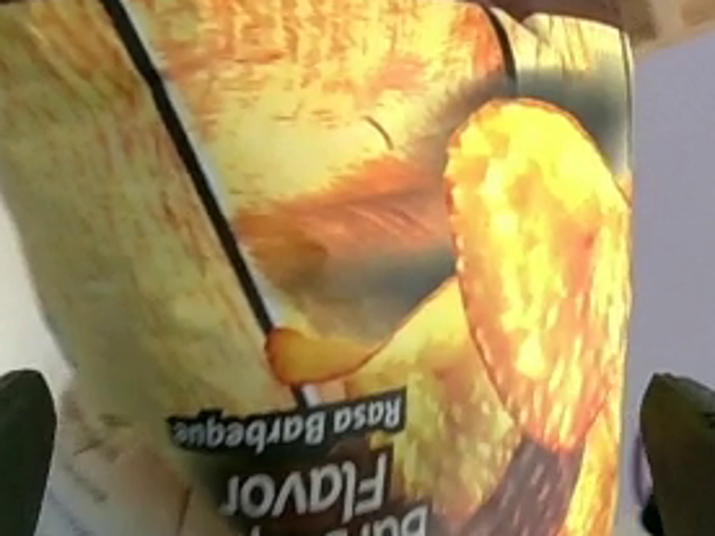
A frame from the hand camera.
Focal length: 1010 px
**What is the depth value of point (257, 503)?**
It's roughly 12.6 cm from the lens.

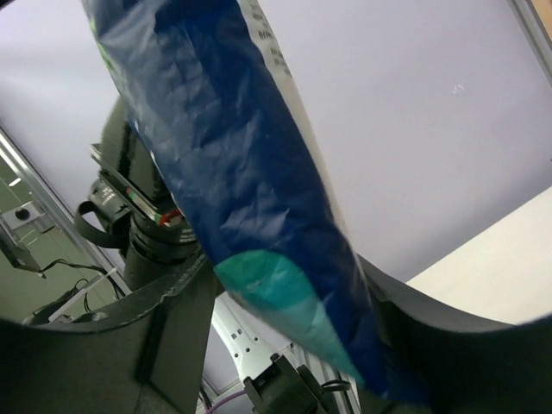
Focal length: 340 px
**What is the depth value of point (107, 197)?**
It's roughly 29.0 cm from the lens.

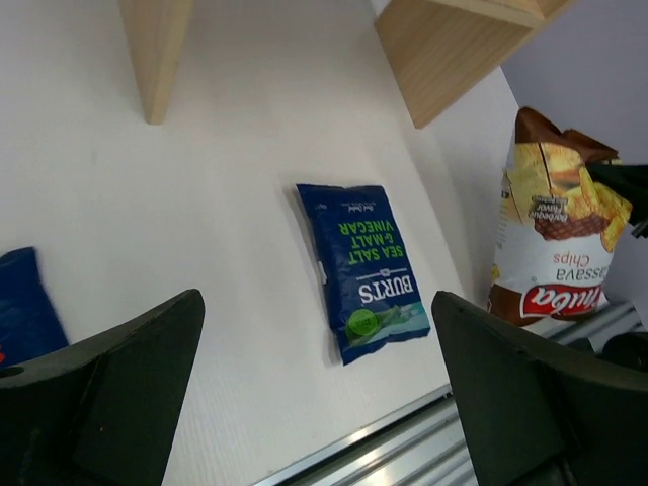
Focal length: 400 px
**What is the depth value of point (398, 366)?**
It's roughly 44.8 cm from the lens.

